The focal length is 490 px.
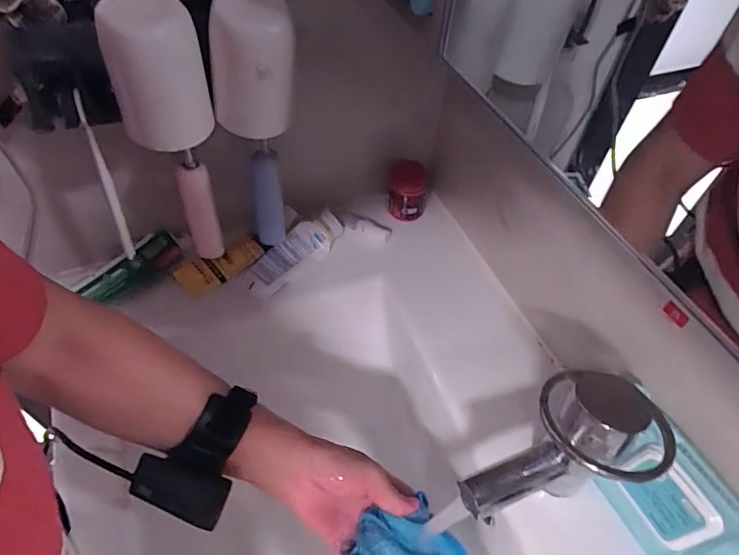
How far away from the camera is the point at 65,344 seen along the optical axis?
0.333 meters

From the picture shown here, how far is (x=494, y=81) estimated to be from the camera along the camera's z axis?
513mm

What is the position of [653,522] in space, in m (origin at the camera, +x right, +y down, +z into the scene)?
(0.234, 0.202, 0.401)

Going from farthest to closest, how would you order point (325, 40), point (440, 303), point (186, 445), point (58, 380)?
point (440, 303) > point (325, 40) > point (186, 445) > point (58, 380)

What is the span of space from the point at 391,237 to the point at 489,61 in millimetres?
240

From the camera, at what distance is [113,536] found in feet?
1.328

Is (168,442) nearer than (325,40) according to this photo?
Yes

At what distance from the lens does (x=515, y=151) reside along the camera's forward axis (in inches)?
23.85

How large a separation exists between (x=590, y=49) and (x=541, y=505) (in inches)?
22.46

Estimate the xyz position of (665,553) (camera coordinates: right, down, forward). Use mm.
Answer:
(244, 228, 401)

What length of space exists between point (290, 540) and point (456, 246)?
40.4 centimetres

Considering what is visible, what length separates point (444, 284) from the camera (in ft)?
1.959

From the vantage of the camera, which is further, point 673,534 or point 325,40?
point 325,40

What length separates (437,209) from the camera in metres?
0.699

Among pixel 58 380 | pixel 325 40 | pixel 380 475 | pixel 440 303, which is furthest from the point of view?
pixel 440 303

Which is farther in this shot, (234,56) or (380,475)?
(380,475)

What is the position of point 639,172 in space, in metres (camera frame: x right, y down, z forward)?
(0.291, -0.113, 0.523)

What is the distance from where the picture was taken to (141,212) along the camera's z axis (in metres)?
0.602

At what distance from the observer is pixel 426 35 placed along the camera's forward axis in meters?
0.459

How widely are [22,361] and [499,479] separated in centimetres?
33.4

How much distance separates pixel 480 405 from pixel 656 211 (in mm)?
287

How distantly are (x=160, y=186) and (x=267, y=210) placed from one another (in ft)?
0.463

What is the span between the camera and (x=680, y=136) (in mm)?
481
